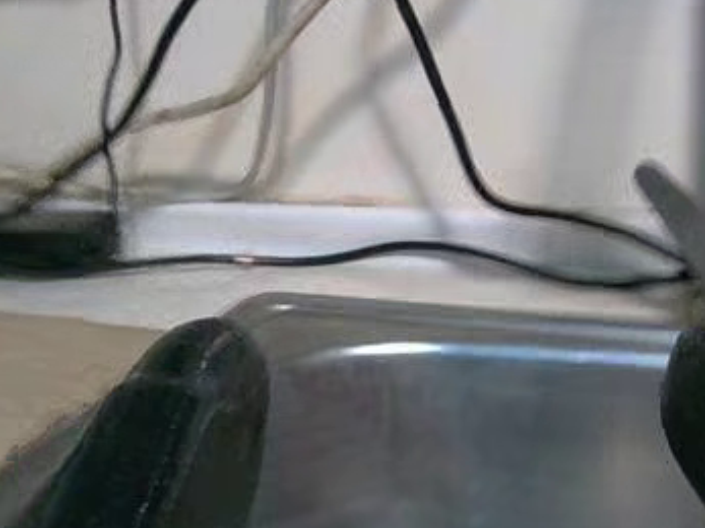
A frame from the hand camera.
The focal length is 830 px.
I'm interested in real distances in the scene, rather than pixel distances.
A straight line from the spot at pixel <315, 198> to the spot at pixel <336, 185> would be 0.018 metres long.
Of the spot at pixel <336, 307> and the spot at pixel <208, 202>, the camera is closer to the spot at pixel <336, 307>.
The vector from the spot at pixel <336, 307> to the spot at pixel <228, 350> has a length of 0.356 metres.
When the spot at pixel <466, 31> and the spot at pixel <228, 350> are compared by distance to the camera, the closer is the spot at pixel <228, 350>.
The spot at pixel <315, 198> is at a depth of 0.531 metres.
